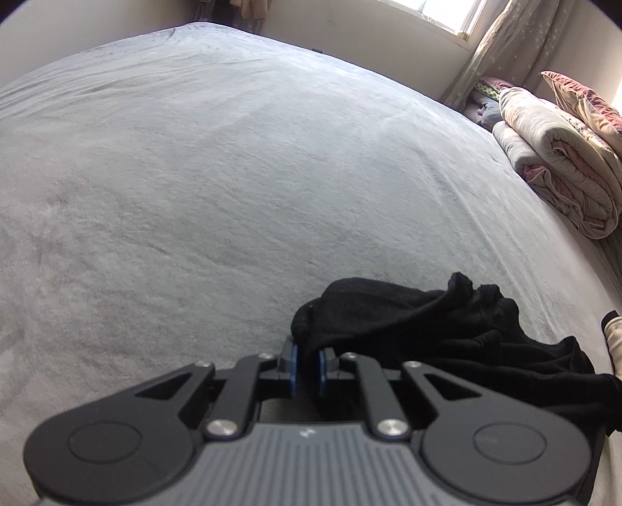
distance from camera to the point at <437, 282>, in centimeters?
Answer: 24.6 centimeters
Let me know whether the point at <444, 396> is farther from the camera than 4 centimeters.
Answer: yep
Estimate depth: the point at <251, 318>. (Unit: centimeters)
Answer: 17.2 centimeters
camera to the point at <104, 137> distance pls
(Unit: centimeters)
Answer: 24.3 centimeters
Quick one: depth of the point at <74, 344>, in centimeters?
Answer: 12.3 centimeters
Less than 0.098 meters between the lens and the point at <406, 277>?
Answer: nope
